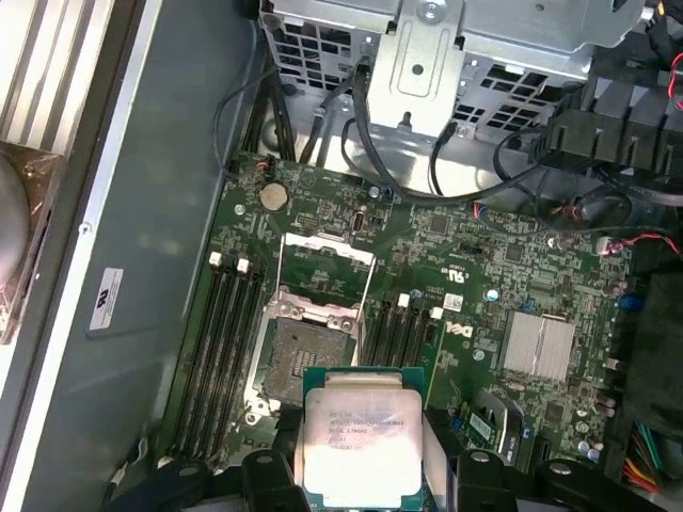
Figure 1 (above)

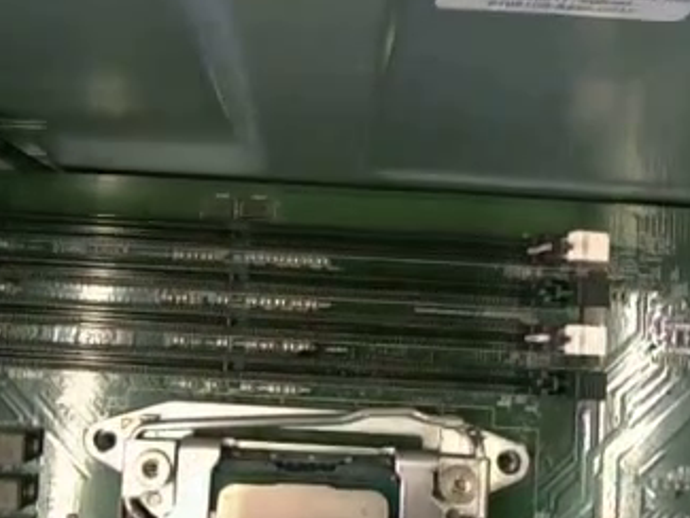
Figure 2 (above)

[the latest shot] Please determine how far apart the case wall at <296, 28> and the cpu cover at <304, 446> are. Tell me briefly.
Somewhere around 4.3 inches.
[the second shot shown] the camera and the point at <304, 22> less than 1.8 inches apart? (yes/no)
No.
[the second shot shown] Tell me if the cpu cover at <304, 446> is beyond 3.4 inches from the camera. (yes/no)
Yes.
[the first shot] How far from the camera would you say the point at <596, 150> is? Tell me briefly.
9.4 inches.
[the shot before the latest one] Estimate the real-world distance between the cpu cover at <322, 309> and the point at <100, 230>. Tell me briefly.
About 6.4 inches.
